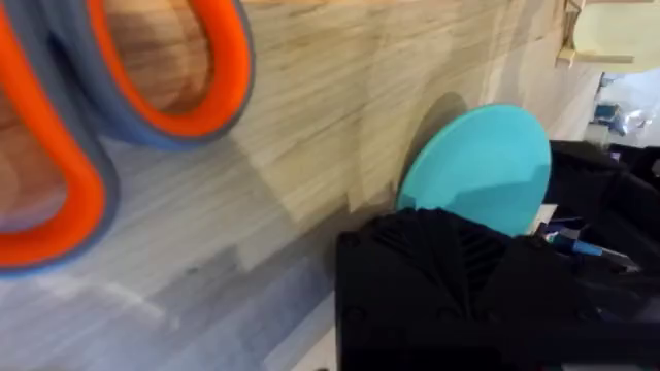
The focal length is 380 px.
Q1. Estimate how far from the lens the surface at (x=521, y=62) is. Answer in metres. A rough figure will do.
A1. 0.32 meters.

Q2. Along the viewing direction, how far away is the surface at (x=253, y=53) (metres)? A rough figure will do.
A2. 0.09 meters.

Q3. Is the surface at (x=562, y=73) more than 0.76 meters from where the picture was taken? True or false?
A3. False.

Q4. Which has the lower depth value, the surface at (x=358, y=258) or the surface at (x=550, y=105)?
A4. The surface at (x=358, y=258).

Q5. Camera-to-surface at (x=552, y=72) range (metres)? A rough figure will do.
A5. 0.44 meters.

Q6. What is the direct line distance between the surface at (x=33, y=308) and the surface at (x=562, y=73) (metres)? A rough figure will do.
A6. 0.59 meters.

